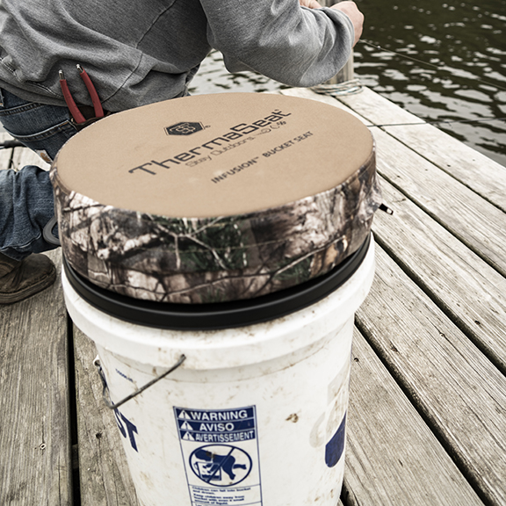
Prompt: checking depth order, the red-handled pliers or the tan foam seat top nearer the camera?
Response: The tan foam seat top

Prompt: Between the spot at <30, 20> and the spot at <184, 408>, which is nearer the lens?
Response: The spot at <184, 408>

Prompt: Report the depth value at the spot at <295, 411>. Roughly is fine.
Response: About 701 millimetres

Prompt: Range to the spot at <198, 281>? Roughly is fine.
Response: About 613 millimetres

Prompt: From the red-handled pliers at <71, 99>, how far is the tan foam seat top at <215, 196>? Roughly is fine.
Response: About 490 millimetres

Prompt: Determine the distance from the spot at <198, 281> to the spot at <295, 411>. Roughly is fine.
Response: About 190 millimetres

